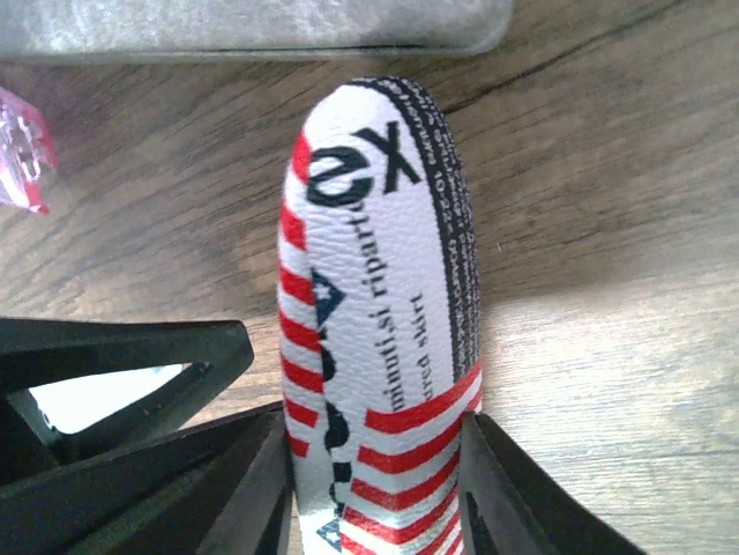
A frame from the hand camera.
Input: From where the camera stands, is the spot at pixel 300,356 or the spot at pixel 544,248 closer?
Output: the spot at pixel 300,356
Input: What's the z-distance of the spot at pixel 23,153 from the camera?
Output: 14.0cm
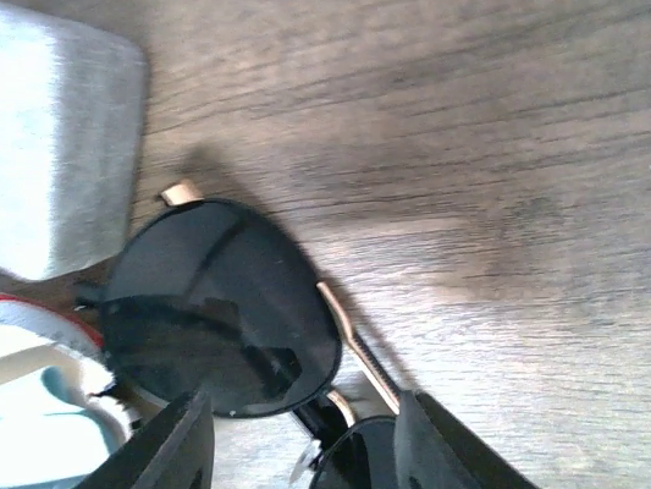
Input: From where the camera stands, is the spot at pixel 569,213 or the spot at pixel 119,240 closer?
Output: the spot at pixel 569,213
Input: What's the z-distance of the spot at pixel 618,340 from the camera?
Output: 11.3cm
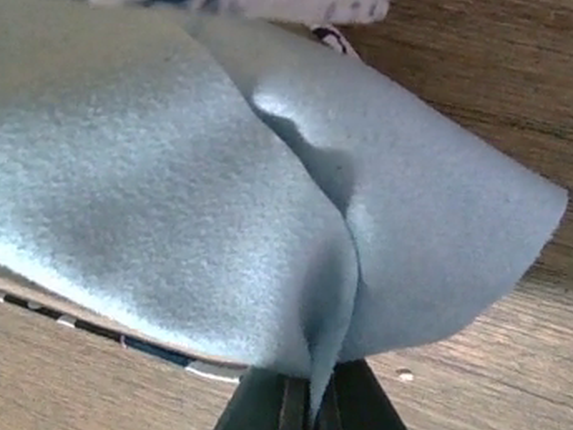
Input: From where the camera stands, is the spot at pixel 127,384 or the spot at pixel 146,233 closer?
Output: the spot at pixel 146,233
Input: What's the z-distance of the spot at pixel 557,274 from the camera?
Output: 10.1cm
